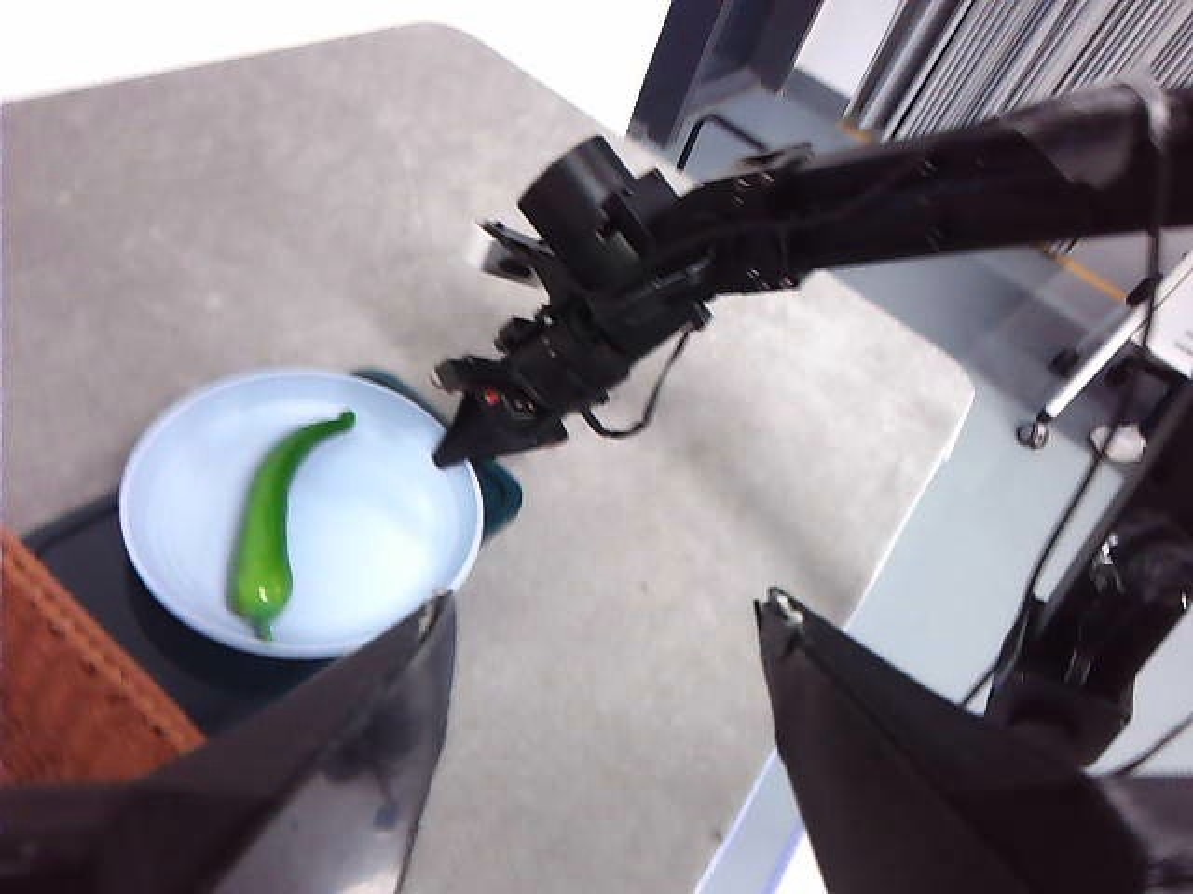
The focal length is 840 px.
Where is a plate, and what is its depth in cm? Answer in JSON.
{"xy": [383, 522], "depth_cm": 55.2}
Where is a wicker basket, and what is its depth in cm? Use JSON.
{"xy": [84, 716], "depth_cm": 38.7}
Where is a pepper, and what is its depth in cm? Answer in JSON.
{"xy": [263, 582], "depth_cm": 47.5}
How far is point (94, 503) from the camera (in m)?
0.495
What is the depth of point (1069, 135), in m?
0.351
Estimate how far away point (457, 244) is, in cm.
78.4
